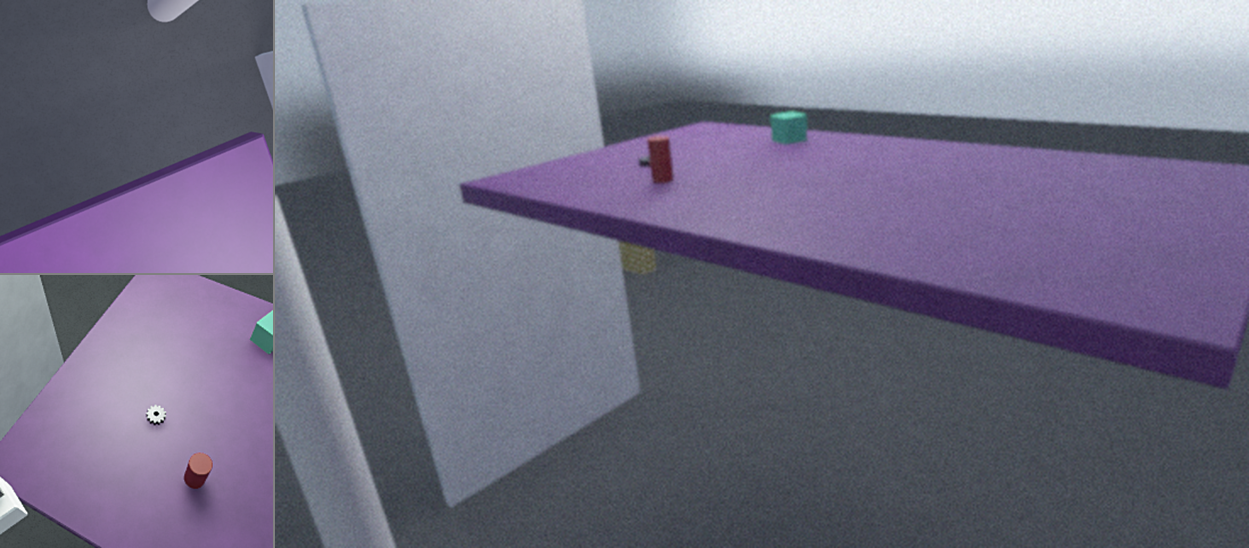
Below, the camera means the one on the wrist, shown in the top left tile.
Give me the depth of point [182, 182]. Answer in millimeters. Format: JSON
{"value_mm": 389}
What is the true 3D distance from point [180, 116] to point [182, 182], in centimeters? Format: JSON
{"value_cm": 75.9}
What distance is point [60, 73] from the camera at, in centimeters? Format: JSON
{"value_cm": 108.1}
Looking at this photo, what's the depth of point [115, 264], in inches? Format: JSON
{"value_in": 15.2}
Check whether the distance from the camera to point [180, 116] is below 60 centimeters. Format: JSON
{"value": false}
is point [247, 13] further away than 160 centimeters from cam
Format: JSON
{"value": false}
